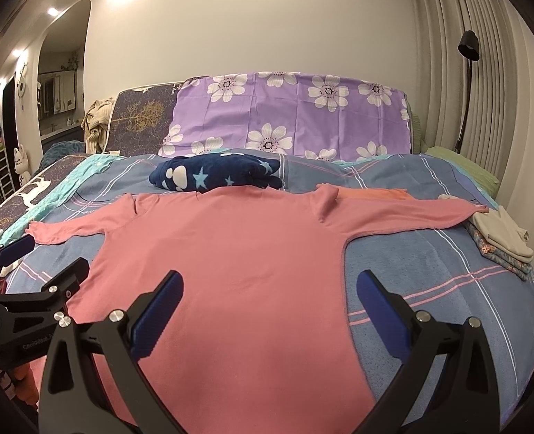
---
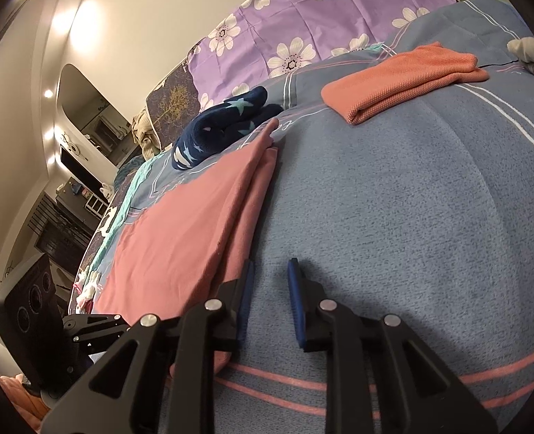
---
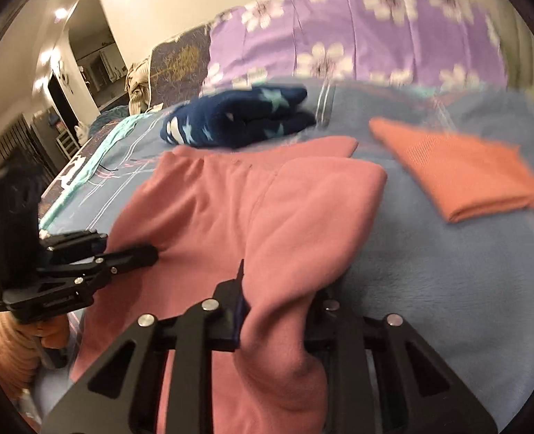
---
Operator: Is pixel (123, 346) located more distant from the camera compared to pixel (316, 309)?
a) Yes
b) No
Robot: b)
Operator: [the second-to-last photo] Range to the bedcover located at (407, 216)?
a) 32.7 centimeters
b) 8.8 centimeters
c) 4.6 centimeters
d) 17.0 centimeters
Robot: b)
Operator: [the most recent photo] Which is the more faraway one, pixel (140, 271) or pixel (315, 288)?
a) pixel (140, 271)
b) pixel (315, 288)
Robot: a)
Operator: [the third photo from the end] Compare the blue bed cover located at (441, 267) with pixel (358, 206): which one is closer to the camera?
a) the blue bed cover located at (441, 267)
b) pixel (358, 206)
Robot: a)
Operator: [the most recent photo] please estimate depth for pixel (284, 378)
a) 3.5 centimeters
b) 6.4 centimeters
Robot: b)
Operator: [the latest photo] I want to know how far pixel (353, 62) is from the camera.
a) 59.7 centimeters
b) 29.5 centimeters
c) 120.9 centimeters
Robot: a)
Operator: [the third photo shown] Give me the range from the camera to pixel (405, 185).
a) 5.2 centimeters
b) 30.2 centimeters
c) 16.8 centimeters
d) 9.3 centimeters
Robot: c)
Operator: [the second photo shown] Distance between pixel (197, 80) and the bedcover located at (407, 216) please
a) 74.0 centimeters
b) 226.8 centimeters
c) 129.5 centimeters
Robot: c)
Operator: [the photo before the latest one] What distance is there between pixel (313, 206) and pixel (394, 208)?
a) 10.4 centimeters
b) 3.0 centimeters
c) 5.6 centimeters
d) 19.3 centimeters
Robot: c)
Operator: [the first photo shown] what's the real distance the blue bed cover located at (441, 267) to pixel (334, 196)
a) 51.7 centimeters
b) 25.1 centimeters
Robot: b)
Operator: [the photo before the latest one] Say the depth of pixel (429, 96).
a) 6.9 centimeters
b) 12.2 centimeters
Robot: b)
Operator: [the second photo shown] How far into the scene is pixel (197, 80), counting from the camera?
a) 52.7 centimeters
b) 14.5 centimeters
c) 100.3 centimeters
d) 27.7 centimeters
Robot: c)
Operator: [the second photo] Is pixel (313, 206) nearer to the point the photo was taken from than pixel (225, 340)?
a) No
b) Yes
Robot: a)
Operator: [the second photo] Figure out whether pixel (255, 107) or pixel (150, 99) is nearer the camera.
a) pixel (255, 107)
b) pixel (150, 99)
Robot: a)
